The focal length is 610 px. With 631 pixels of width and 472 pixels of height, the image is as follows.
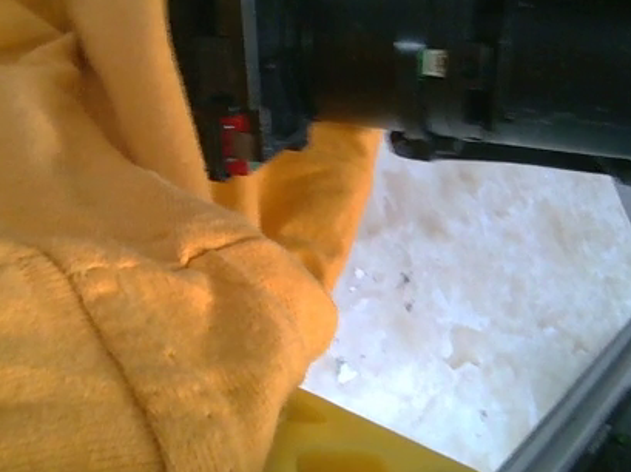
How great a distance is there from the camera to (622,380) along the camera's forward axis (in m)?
0.542

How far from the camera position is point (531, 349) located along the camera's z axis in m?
0.458

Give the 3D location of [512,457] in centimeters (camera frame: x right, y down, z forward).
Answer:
(12.4, 13.9, 40.7)

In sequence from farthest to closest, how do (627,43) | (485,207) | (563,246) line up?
(563,246) → (485,207) → (627,43)

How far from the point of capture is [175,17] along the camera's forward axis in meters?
0.158

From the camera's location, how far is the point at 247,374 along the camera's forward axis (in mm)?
67

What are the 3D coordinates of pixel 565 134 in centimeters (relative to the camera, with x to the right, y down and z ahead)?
(6.3, -2.6, 15.9)

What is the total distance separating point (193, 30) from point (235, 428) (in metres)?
0.127

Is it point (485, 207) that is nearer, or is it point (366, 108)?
point (366, 108)

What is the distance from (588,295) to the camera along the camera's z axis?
546 millimetres

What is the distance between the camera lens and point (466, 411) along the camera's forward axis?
1.269ft

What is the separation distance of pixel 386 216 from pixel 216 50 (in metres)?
0.240

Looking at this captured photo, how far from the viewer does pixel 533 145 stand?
168mm

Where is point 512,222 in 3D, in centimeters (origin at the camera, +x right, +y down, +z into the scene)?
(15.2, -1.1, 48.9)

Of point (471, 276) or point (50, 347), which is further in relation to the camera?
point (471, 276)

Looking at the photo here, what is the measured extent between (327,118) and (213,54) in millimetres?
44

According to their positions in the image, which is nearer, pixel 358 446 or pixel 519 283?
pixel 358 446

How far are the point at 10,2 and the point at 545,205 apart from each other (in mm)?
465

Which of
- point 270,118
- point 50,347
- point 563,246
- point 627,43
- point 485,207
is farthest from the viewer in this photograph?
point 563,246

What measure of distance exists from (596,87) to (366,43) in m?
0.056

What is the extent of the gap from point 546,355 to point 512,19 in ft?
1.226

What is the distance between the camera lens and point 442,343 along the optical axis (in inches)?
15.27

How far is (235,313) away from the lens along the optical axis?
0.071m
